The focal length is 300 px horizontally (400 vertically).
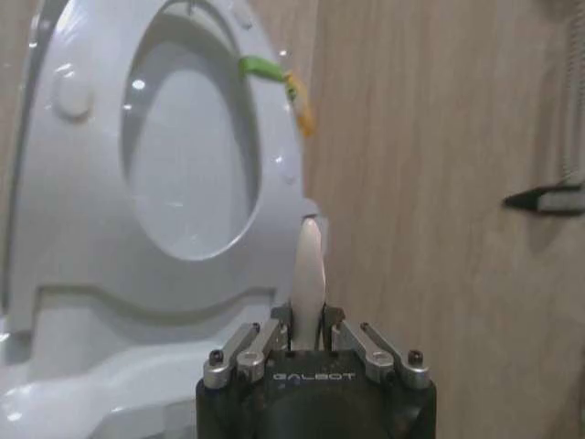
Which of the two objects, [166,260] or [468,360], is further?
[468,360]

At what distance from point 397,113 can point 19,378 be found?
2.559 ft

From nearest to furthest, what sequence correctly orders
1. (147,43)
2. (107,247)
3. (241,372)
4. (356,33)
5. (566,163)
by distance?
1. (241,372)
2. (107,247)
3. (147,43)
4. (566,163)
5. (356,33)

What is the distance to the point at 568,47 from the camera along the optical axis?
1.635 feet

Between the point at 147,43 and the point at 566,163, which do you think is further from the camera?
the point at 566,163

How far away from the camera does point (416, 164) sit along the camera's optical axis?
696 millimetres

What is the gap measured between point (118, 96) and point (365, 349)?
368 millimetres

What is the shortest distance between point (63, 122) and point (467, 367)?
0.70 m

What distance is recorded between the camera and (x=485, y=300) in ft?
1.84

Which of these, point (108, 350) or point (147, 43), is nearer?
point (108, 350)

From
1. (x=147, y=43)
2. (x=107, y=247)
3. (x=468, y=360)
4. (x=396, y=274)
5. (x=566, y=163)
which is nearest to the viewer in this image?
(x=107, y=247)

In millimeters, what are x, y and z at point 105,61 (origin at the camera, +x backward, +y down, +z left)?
(-356, -147, 229)

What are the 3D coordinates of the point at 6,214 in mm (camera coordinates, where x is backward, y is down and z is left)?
(-300, -7, 292)

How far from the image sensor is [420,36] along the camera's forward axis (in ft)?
2.37

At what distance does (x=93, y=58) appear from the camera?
13.67 inches

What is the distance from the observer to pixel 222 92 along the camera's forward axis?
0.53 metres

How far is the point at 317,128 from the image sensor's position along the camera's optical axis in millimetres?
984

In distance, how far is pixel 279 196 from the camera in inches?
18.99

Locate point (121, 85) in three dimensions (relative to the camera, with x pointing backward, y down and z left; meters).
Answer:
(-0.361, -0.127, 0.213)

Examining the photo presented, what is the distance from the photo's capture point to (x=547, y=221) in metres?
0.50

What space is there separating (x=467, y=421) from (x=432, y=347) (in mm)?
113

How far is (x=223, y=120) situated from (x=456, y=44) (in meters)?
0.52

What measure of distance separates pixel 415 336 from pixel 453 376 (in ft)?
0.31
